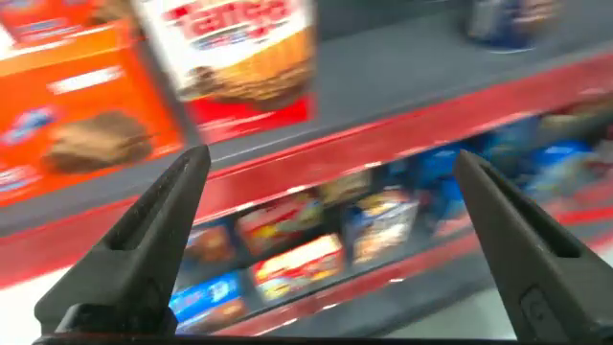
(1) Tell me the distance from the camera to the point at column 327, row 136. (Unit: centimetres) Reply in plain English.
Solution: Close to 26.1 centimeters.
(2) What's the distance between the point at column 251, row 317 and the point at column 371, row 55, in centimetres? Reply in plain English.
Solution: 47.5 centimeters
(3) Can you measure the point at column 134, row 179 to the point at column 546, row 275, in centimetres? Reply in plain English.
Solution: About 25.0 centimeters.
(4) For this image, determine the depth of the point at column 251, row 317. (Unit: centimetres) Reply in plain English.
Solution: About 56.0 centimeters from the camera.
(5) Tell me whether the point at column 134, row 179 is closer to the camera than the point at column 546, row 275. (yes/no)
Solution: No.
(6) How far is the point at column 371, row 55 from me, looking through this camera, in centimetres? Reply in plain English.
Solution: About 33.6 centimeters from the camera.
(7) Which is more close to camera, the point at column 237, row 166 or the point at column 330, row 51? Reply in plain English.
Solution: The point at column 237, row 166 is nearer.
